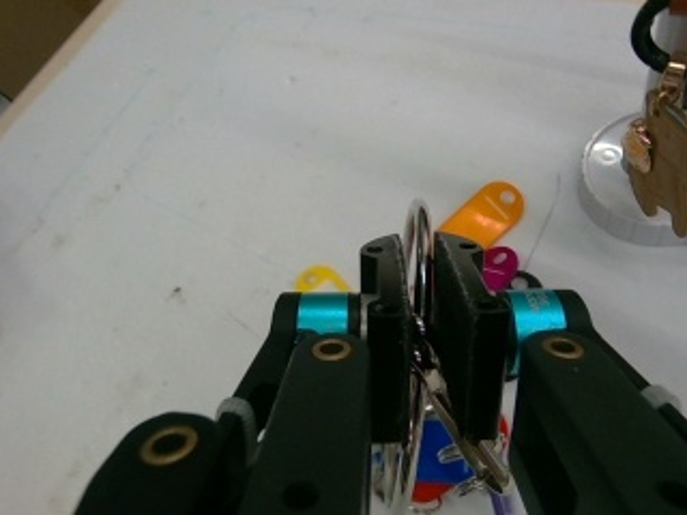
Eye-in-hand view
Okay, how far behind the spot at pixel (574, 350) does the spot at pixel (574, 28) sit in cm? No need to be exact.
17 cm
depth from camera for the spot at pixel (625, 344)
Answer in cm. No need to be exact.
17 cm
Determine whether the spot at pixel (421, 116) or the spot at pixel (548, 423) is closer to the camera.
The spot at pixel (548, 423)
What is the distance between the camera and the spot at pixel (544, 74) in cm? No need to be exact.
23 cm
Can you tell how far the spot at pixel (335, 290) is from the camera in cm? No need to be exact.
23 cm
In three-dimensional space, how far apart are the spot at pixel (421, 116) and the spot at pixel (548, 423) in cm? No need to be exact.
22 cm
